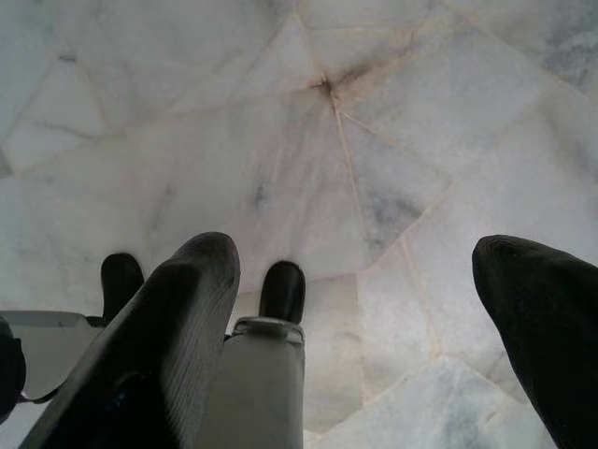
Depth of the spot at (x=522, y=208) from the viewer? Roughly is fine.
The spot at (x=522, y=208) sits about 25in away.
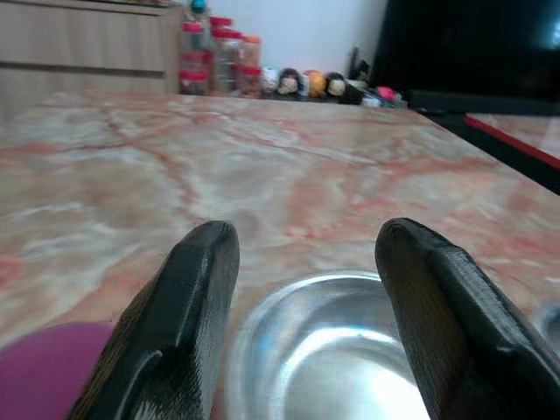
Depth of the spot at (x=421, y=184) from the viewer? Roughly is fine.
The spot at (x=421, y=184) sits about 21in away.
